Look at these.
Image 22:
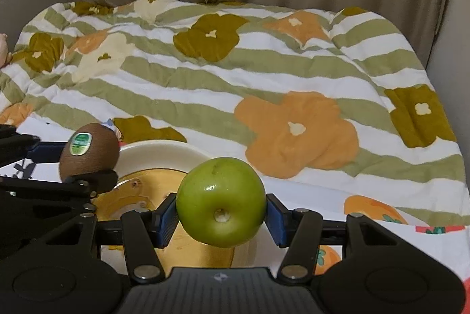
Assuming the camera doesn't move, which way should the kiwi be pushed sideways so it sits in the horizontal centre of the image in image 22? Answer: right
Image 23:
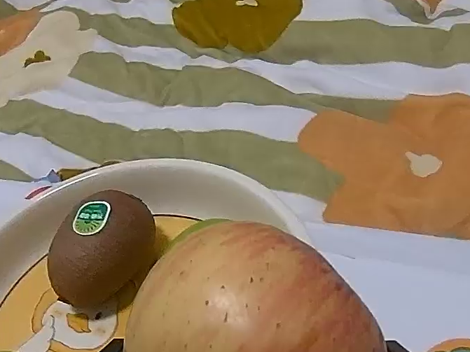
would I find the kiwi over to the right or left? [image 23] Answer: left
